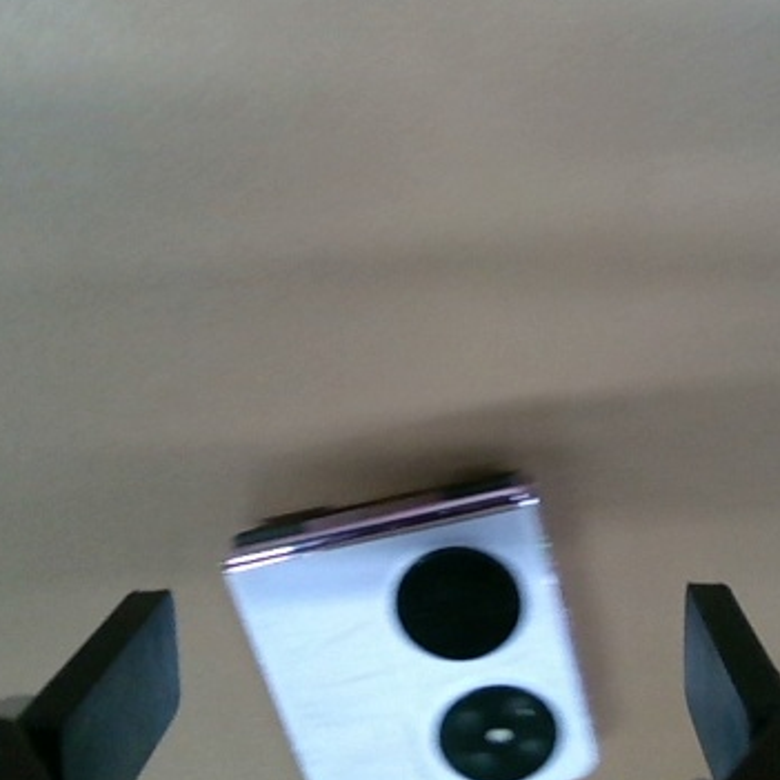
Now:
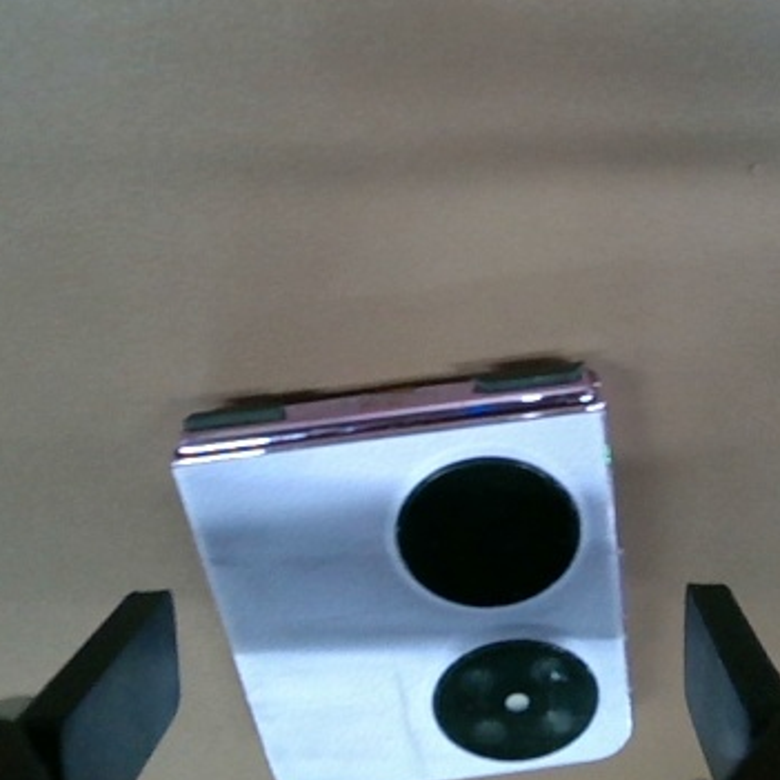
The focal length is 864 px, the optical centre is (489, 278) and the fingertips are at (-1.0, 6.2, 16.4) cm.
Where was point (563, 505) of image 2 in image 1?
[514, 579]
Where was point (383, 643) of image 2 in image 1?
[391, 696]
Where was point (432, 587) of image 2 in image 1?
[423, 649]
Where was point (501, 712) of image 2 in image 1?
[488, 745]
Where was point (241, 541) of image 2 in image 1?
[279, 624]
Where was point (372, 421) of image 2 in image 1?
[369, 526]
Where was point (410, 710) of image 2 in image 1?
[417, 748]
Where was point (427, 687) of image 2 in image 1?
[429, 729]
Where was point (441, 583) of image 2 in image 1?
[429, 645]
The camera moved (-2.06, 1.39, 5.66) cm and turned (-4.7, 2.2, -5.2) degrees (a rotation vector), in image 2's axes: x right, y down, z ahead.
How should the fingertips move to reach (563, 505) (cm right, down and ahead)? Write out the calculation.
In image 1: (514, 579)
Lens distortion: small
Without the rotation = (514, 579) rotated by (4.7, -2.2, 5.2) degrees = (457, 501)
Shift in x = 457 - 563 = -106 px
Pixels from centre = 457 - 489 = -32 px
Depth = (focal length × move right - pixels from centre × move ahead) / shift = (864 × (-2.06) - (-32) × 5.66) / (-106) = (-1779.84 - (-181.12)) / (-106) = -1598.72 / (-106) = 15.1 cm
Right of the camera = (x - centre x) × depth / focal length = (563 - 489) × 15.1 / 864 = 1.3 cm
Down from the camera = (y - centre y) × depth / focal length = (505 - 278) × 15.1 / 864 = 4.0 cm
Offset = (right, down, depth) - fingertips = (1.3, 4.0, 15.1) - (-1.0, 6.2, 16.4) = (2.3, -2.2, -1.3) cm
Between the fingers? no
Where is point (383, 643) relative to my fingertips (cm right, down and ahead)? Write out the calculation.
In image 1: (391, 696)
Lens distortion: small
Without the rotation = (391, 696) rotated by (4.7, -2.2, 5.2) degrees = (328, 602)
Shift in x = 328 - 383 = -55 px
Pixels from centre = 328 - 489 = -161 px
Depth = (focal length × move right - pixels from centre × move ahead) / shift = (864 × (-2.06) - (-161) × 5.66) / (-55) = (-1779.84 - (-911.26)) / (-55) = -868.58 / (-55) = 15.8 cm
Right of the camera = (x - centre x) × depth / focal length = (383 - 489) × 15.8 / 864 = -1.9 cm
Down from the camera = (y - centre y) × depth / focal length = (643 - 278) × 15.8 / 864 = 6.7 cm
Offset = (right, down, depth) - fingertips = (-1.9, 6.7, 15.8) - (-1.0, 6.2, 16.4) = (-0.9, 0.5, -0.6) cm
Between the fingers? yes
